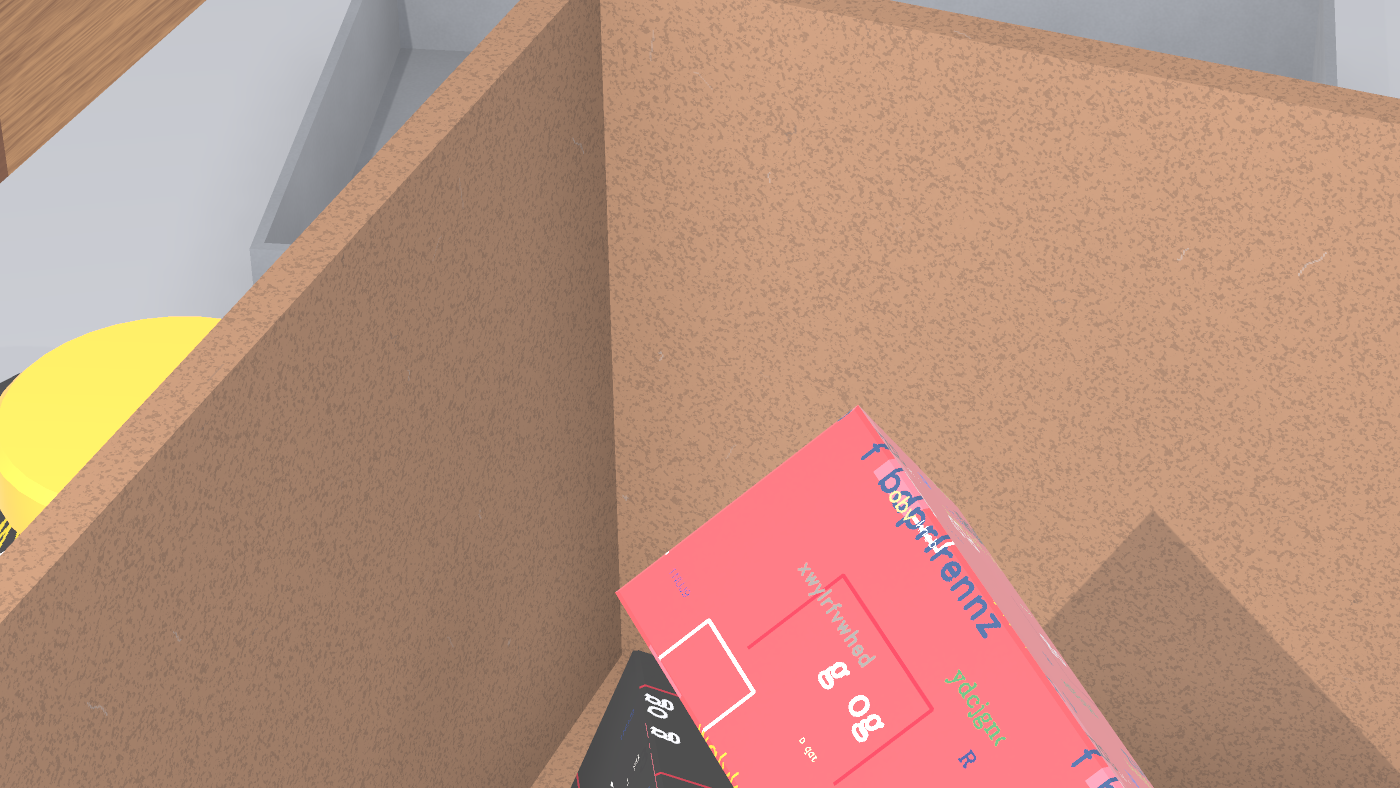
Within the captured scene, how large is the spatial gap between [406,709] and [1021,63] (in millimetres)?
164

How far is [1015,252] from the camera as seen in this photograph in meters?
0.683

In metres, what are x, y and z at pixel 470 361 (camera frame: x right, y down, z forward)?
(-0.042, -0.006, 0.669)

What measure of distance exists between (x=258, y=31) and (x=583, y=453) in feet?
1.029

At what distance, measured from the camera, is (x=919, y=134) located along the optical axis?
67.7 cm

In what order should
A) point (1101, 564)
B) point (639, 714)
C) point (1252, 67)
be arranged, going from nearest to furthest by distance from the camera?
point (639, 714), point (1101, 564), point (1252, 67)

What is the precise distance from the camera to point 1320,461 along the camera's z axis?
0.682 meters

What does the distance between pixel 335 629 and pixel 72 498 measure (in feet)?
0.314

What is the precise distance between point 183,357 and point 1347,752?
240 millimetres

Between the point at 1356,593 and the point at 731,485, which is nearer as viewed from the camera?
the point at 1356,593

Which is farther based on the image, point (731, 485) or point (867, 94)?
point (731, 485)

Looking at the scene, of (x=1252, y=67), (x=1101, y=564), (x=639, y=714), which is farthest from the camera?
(x=1252, y=67)

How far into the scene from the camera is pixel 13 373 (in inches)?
34.51

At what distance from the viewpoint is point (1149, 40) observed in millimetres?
965

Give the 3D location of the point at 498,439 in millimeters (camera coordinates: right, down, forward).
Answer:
(-38, 9, 690)

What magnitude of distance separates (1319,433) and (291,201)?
11.58 inches

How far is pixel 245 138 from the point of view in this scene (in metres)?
0.963

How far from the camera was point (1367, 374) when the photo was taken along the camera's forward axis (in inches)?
26.25

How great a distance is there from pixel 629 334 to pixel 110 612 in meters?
0.194

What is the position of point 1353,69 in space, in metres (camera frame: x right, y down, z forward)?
(0.176, -0.088, 0.985)

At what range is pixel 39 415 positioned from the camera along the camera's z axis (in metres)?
0.655

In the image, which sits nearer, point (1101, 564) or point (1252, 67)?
point (1101, 564)

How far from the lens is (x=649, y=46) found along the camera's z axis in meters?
0.691
